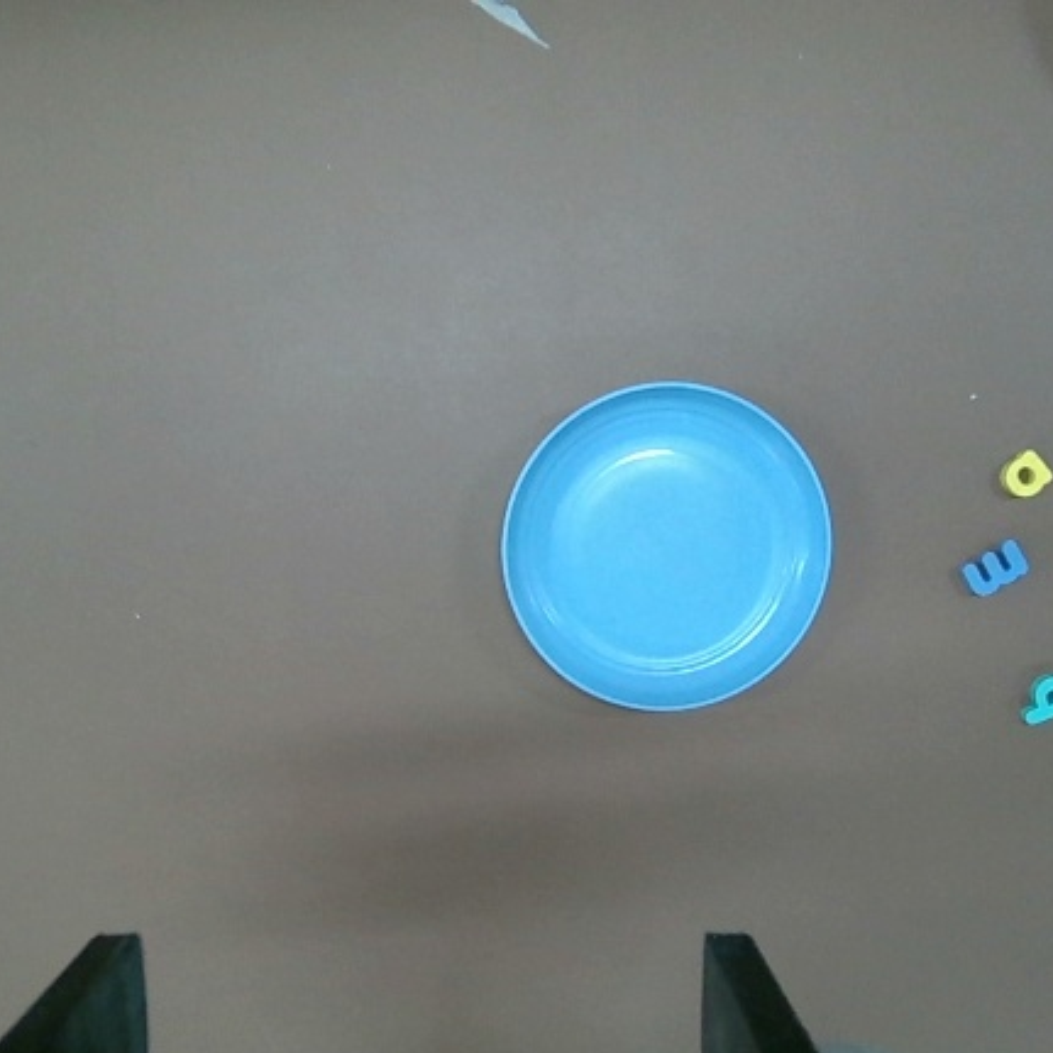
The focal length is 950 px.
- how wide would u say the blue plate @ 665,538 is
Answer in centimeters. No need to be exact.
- 20 centimetres
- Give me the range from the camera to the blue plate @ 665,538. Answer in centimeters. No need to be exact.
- 58 centimetres
